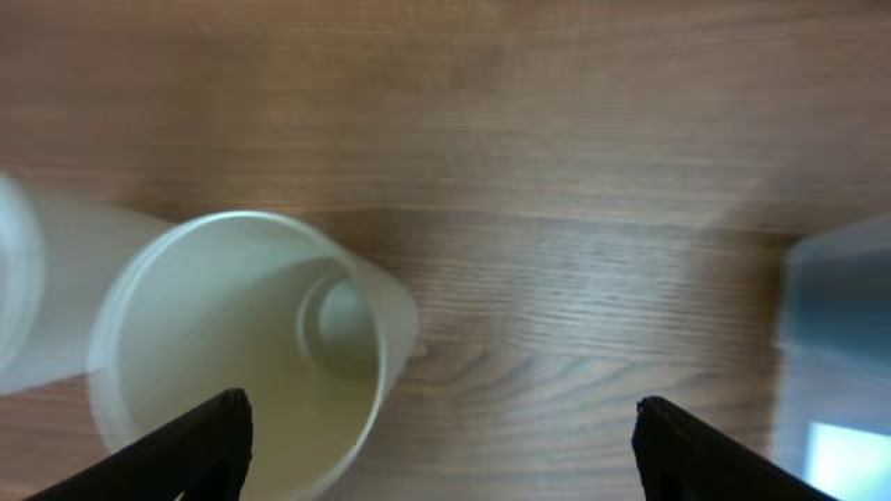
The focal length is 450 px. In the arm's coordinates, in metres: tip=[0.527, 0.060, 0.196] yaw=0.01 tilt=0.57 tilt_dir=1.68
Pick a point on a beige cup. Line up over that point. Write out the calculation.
Beige cup: pixel (73, 238)
Going straight down, the gripper lands at: (464, 337)
Offset right in the image: about -0.149 m
Offset up in the image: about 0.044 m
Image right, in the arm's axes = (cos(yaw), sin(yaw)) = (cos(0.01), sin(0.01)) = (1.000, 0.010)
Image up, in the arm's axes = (-sin(yaw), cos(yaw)) = (-0.010, 1.000)
Move = offset right * image right + offset up * image up = -0.149 * (1.000, 0.010) + 0.044 * (-0.010, 1.000) = (-0.149, 0.043) m
New position = tip + move = (0.527, 0.060) + (-0.149, 0.043) = (0.378, 0.103) m
Distance to move = sqrt((-0.149)^2 + 0.043^2) = 0.155 m
Already lined up (within 0.02 m)? 0.155 >= 0.02, so no
